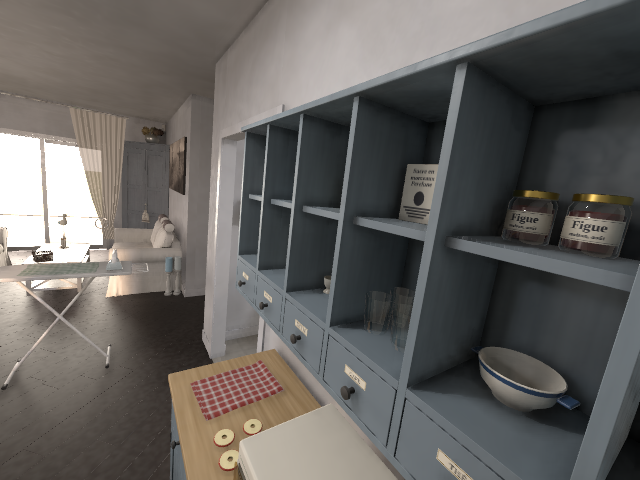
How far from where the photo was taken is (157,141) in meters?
5.761

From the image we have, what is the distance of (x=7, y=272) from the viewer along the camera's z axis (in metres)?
2.112

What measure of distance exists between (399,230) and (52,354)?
347.4cm

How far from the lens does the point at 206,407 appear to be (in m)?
1.076

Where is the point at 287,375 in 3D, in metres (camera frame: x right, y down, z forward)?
(-0.154, 0.641, 1.322)

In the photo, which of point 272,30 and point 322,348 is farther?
point 272,30

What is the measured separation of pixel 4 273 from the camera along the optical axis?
2089mm

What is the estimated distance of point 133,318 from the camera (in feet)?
10.996

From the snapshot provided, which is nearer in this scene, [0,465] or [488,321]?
[488,321]

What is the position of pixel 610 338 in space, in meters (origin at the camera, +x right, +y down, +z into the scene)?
(0.480, 0.163, 0.462)

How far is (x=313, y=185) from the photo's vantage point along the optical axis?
86.1cm

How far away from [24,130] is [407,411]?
24.105 feet

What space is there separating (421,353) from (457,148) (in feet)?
1.166

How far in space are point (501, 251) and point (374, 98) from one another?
41.0cm

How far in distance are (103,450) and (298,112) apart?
2.336 m

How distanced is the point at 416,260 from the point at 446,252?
0.985 ft

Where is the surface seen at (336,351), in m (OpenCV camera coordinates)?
(0.040, 0.267, 0.670)

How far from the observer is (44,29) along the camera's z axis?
2.316 m

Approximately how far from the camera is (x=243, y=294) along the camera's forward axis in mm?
1217

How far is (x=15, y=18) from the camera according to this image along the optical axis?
2.187 metres

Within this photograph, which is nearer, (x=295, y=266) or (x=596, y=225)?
(x=596, y=225)

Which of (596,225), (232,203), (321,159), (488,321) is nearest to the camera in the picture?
(596,225)

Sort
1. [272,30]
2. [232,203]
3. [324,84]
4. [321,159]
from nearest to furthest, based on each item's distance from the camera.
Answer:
[321,159] → [324,84] → [272,30] → [232,203]
